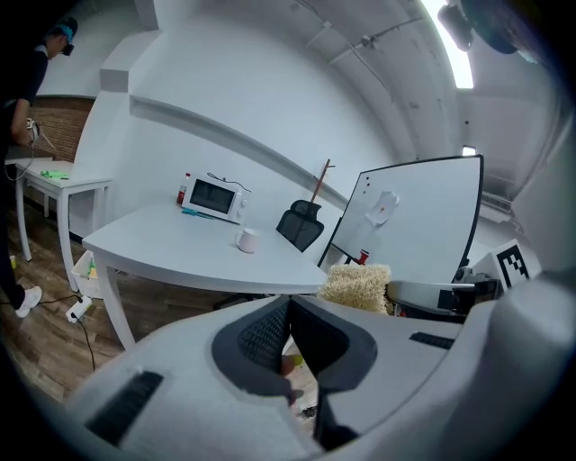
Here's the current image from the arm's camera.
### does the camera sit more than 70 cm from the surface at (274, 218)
Yes.

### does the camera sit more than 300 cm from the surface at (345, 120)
No.

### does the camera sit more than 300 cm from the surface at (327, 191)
No.

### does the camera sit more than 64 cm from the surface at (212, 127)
Yes.

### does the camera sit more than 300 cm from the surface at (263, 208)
No.

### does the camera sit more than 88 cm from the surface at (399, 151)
Yes.

